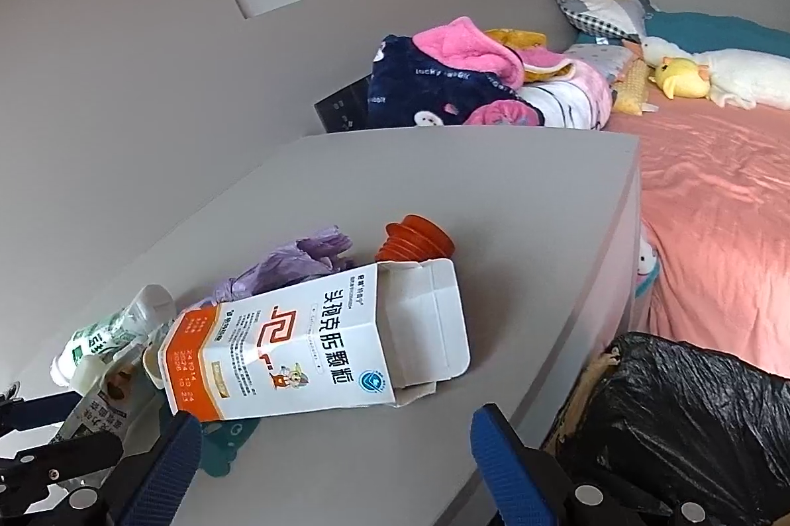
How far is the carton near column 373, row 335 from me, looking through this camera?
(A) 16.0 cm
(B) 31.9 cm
A
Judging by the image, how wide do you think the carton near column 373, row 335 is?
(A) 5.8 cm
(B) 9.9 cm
A
